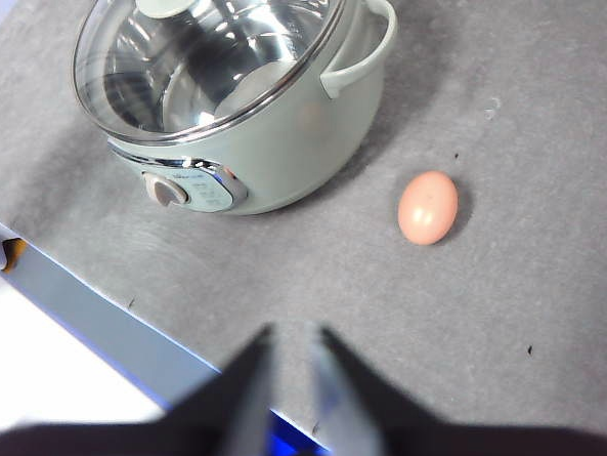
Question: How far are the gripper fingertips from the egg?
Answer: 240 mm

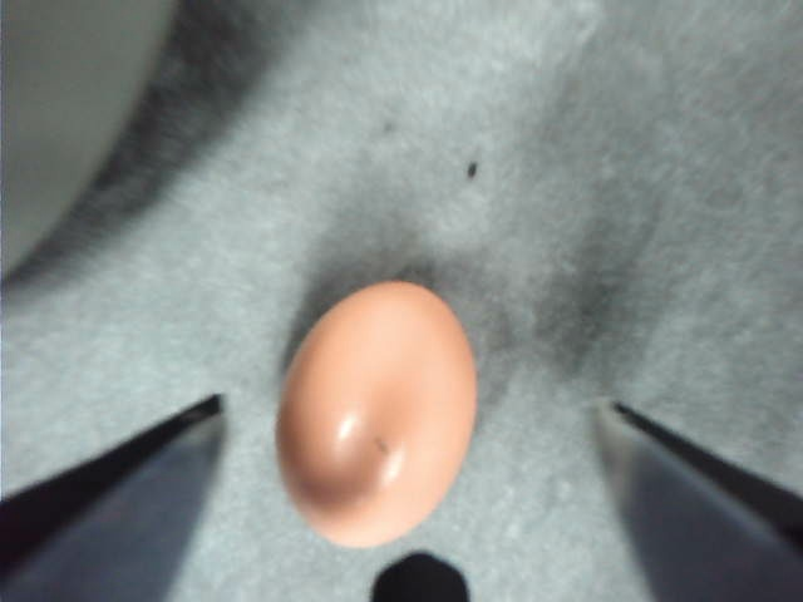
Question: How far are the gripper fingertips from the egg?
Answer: 20 mm

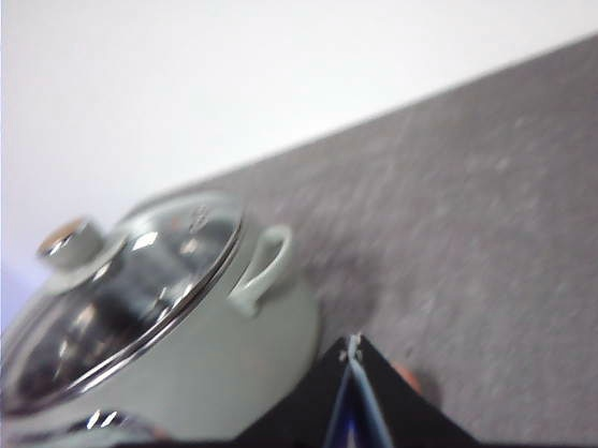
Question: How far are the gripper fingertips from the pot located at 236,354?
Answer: 213 mm

